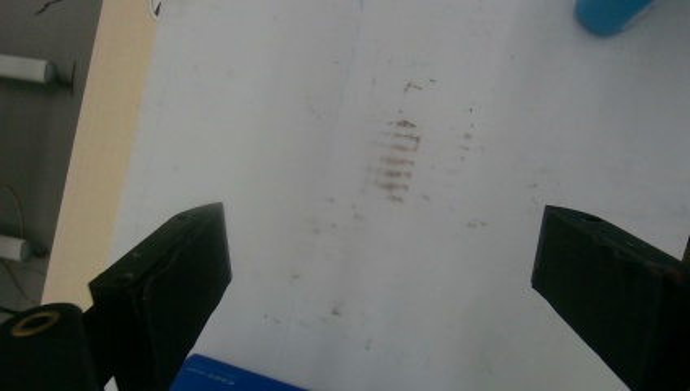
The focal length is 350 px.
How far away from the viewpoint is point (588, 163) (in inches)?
11.24

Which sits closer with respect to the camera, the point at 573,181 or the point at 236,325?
the point at 573,181

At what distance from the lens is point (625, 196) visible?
0.922 feet

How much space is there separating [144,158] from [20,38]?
122.5 centimetres

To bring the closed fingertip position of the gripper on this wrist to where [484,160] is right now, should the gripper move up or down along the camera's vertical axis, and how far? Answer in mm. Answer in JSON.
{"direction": "up", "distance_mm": 36}

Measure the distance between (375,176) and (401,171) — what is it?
2.3 cm

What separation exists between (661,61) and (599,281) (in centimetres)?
31.8

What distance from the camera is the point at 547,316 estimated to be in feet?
0.95

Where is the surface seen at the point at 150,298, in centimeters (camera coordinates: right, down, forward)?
(-3.4, 1.8, 6.1)

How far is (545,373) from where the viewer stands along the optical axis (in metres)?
0.29

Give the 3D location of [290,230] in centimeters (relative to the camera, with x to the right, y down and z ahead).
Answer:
(-4.9, 3.2, 32.5)

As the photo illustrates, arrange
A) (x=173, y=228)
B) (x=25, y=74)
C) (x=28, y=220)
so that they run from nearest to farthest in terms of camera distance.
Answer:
(x=173, y=228)
(x=25, y=74)
(x=28, y=220)

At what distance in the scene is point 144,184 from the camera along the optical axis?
1.146 feet

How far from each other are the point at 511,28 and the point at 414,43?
0.08 meters

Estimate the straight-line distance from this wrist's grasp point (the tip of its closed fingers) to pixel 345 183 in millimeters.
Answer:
205

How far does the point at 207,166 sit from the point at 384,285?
0.20m

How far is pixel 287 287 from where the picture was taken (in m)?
0.33

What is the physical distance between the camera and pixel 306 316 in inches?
12.72

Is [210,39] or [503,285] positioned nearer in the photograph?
[503,285]

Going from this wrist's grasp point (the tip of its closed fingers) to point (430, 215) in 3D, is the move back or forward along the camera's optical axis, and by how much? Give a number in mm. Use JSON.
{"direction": "forward", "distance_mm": 193}

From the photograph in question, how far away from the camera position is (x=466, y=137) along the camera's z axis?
0.30m

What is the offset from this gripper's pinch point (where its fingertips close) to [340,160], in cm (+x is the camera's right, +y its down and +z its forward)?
(-1.3, -3.8, 20.5)

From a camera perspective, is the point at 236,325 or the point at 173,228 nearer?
the point at 173,228

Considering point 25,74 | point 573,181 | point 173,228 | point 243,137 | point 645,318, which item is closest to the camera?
point 645,318

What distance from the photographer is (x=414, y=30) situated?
308 mm

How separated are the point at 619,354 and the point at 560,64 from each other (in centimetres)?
29.5

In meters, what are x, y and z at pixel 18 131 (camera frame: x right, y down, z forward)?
(-1.047, -0.207, 1.128)
